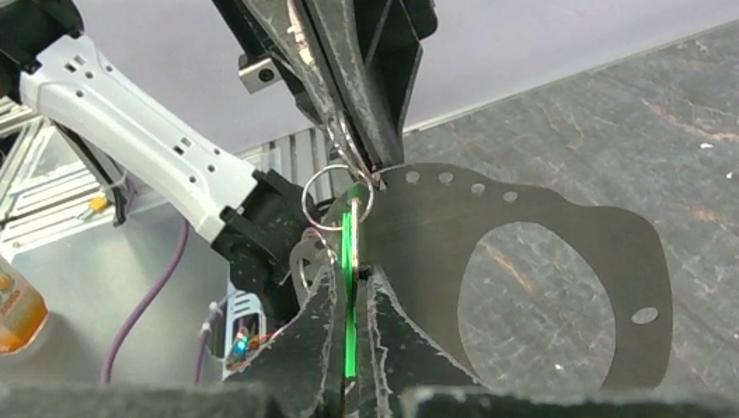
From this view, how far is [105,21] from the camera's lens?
0.714 m

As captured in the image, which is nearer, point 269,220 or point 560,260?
point 269,220

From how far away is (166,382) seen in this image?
588 millimetres

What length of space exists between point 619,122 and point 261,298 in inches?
16.67

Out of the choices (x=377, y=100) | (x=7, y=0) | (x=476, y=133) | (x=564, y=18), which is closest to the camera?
(x=377, y=100)

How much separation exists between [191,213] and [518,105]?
0.425 meters

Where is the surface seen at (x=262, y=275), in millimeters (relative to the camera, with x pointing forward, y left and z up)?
(503, 89, -55)

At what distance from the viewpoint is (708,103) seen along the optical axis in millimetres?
642

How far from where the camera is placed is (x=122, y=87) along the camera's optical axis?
0.481m

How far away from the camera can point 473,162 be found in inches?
27.13

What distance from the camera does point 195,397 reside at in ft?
0.111

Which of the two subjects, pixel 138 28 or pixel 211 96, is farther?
pixel 211 96

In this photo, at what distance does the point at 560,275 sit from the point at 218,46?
491 millimetres

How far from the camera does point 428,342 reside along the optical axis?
0.095m

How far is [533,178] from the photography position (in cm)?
64.0

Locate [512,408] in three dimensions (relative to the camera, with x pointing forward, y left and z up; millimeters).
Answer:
(34, -8, -11)

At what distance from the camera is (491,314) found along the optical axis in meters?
0.531

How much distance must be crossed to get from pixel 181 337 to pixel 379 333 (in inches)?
22.55

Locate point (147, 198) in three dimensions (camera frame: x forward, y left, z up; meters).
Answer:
(0.830, 0.306, 0.014)

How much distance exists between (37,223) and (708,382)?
0.859m

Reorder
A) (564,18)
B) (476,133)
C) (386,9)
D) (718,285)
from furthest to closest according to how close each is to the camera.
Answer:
(564,18), (476,133), (718,285), (386,9)

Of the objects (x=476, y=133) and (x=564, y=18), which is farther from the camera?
(x=564, y=18)

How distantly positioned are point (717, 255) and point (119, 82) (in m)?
0.511
